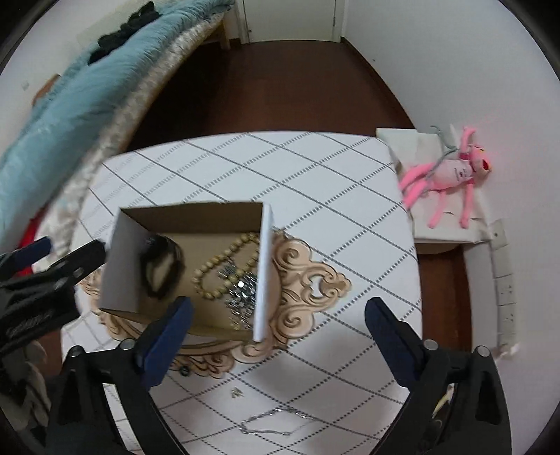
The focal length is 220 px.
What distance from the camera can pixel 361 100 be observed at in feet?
3.199

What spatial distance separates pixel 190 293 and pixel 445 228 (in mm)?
652

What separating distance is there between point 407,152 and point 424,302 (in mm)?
518

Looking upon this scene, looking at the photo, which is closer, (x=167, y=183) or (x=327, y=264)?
(x=327, y=264)

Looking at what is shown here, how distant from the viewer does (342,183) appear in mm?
272

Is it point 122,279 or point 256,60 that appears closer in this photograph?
point 122,279

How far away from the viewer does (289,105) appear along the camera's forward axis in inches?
37.87

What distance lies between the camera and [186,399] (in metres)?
0.186

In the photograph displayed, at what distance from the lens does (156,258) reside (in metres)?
0.244

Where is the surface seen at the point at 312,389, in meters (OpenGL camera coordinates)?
(0.037, -0.163, -0.189)

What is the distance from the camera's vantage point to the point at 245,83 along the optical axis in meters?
1.060

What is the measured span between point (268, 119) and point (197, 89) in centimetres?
62.5

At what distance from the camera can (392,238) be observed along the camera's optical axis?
0.242 metres

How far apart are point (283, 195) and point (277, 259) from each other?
0.083 metres

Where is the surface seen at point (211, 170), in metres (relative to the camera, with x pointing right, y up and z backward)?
(-0.095, 0.096, -0.289)

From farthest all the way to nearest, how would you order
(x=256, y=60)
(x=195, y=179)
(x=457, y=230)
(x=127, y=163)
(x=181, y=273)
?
(x=256, y=60)
(x=457, y=230)
(x=127, y=163)
(x=195, y=179)
(x=181, y=273)

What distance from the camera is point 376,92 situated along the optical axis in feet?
3.318
